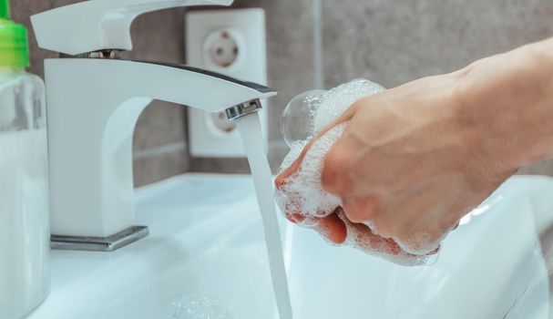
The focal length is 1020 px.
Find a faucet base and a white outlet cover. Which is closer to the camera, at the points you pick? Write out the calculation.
Faucet base: at (99, 241), depth ≈ 70.0 cm
White outlet cover: at (238, 68), depth ≈ 97.7 cm
Comparison: 70.0 < 97.7
Closer to the camera: faucet base
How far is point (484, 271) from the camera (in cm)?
76.2
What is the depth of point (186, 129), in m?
1.021
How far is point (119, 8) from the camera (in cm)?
68.3
